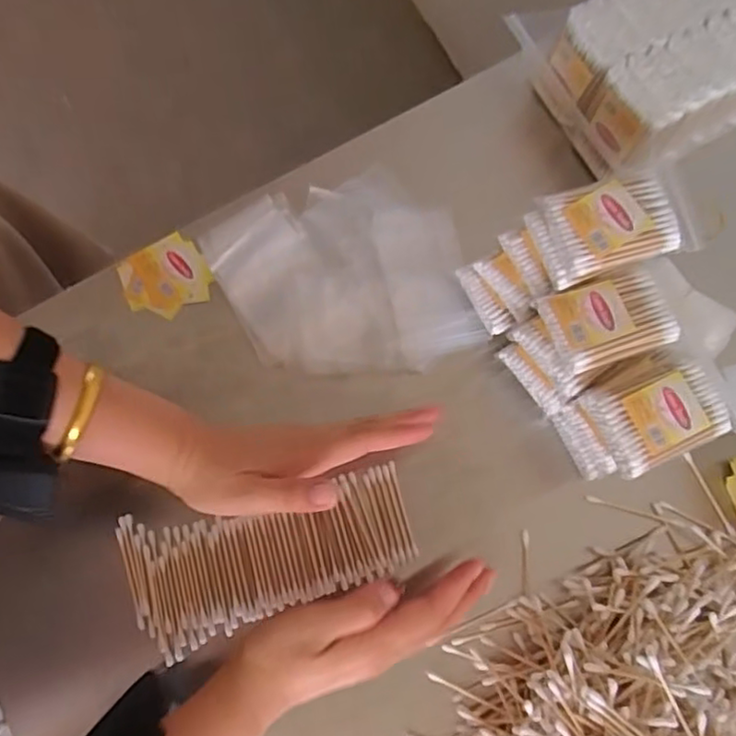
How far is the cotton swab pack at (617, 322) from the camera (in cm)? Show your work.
Endpoints: (552, 347), (666, 300)
Real size ≈ 8.0 cm
Apparent size = sqrt((666 - 552)^2 + (347 - 300)^2) = 123 px
Focal length ≈ 640 px
Depth = focal length * real size / apparent size = 640 * 8.0 / 123 = 41.6 cm
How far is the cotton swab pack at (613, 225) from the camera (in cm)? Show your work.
Endpoints: (538, 250), (683, 202)
Real size ≈ 9.7 cm
Apparent size = sqrt((683 - 538)^2 + (250 - 202)^2) = 153 px
Depth = focal length * real size / apparent size = 640 * 9.7 / 153 = 40.6 cm
